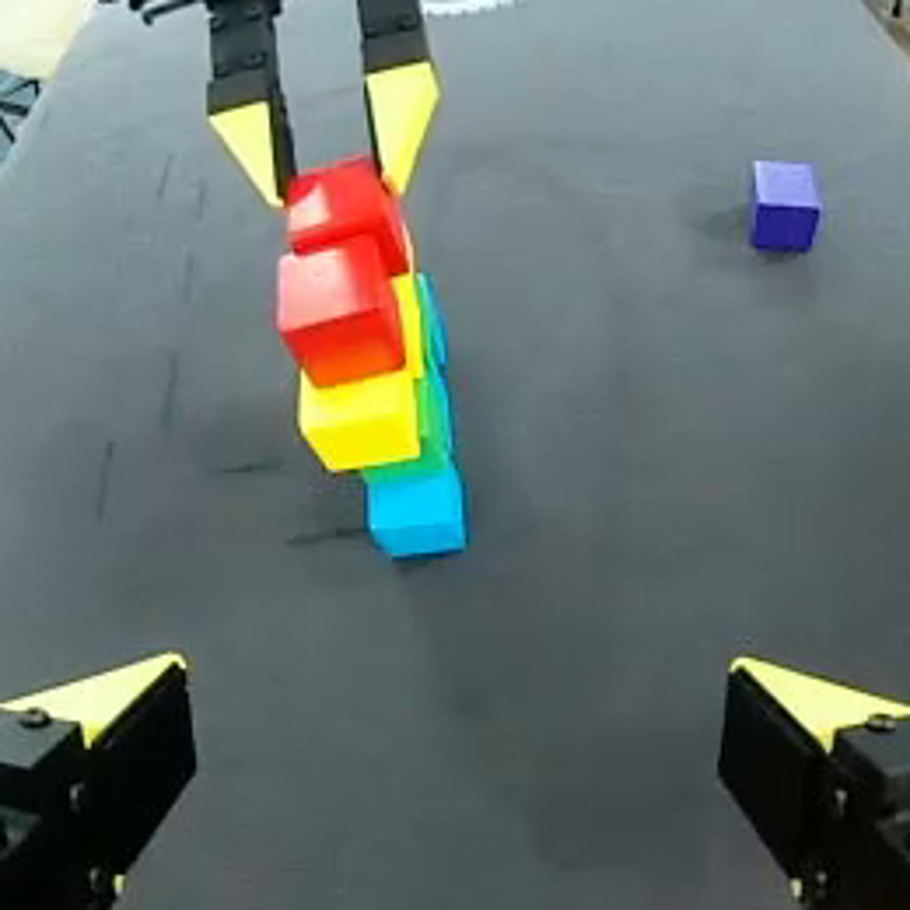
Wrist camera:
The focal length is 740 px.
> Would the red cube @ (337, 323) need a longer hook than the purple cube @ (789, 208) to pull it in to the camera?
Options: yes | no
no
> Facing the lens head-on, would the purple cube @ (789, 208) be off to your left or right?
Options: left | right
left
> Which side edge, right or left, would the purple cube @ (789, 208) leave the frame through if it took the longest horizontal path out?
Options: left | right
left
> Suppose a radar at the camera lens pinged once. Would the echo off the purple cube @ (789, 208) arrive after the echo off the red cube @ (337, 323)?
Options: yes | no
yes
